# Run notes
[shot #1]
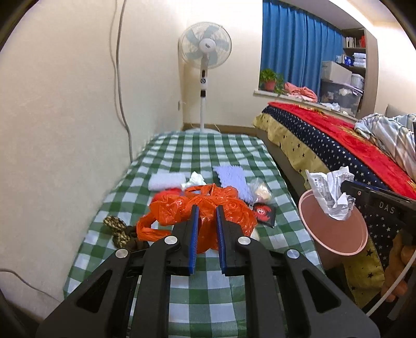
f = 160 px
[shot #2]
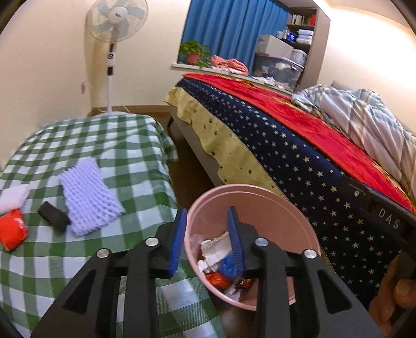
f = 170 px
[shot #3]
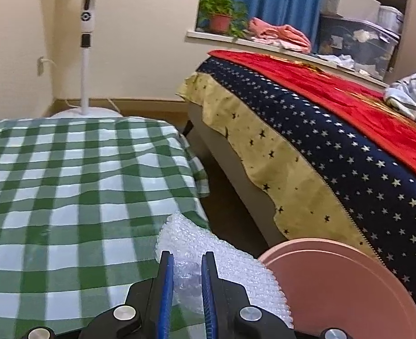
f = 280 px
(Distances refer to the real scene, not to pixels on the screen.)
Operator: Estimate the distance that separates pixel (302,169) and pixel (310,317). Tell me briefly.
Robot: ~25.9 centimeters
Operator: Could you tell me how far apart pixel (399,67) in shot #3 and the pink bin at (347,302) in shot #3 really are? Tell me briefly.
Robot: Around 247.3 centimeters, point to point.
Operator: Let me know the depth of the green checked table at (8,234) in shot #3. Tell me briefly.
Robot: 24.0 centimeters or so.
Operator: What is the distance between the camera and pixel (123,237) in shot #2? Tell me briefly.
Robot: About 18.2 centimeters.
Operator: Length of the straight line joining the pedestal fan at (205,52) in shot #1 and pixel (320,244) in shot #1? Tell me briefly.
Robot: About 135.0 centimeters, straight-line.
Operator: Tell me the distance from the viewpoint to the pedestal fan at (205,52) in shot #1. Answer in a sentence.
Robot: The camera is 101.6 centimeters from the pedestal fan at (205,52) in shot #1.
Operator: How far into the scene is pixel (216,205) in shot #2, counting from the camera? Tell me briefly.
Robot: Depth: 32.2 centimeters.
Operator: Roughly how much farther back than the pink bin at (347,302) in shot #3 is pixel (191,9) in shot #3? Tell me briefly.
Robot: That's about 103.2 centimeters.
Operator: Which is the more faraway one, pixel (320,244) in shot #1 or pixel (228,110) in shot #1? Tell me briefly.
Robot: Pixel (228,110) in shot #1 is the farther one.
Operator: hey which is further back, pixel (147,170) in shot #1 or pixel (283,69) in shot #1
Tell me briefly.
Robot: It's pixel (283,69) in shot #1.
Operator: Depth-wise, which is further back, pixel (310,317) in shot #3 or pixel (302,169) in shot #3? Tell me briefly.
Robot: Probably pixel (302,169) in shot #3.
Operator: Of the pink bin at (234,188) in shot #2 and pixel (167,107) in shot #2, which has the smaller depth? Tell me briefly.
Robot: Pretty sure it's the pink bin at (234,188) in shot #2.
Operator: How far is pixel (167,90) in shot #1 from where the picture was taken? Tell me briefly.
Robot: 88.5 centimeters from the camera.
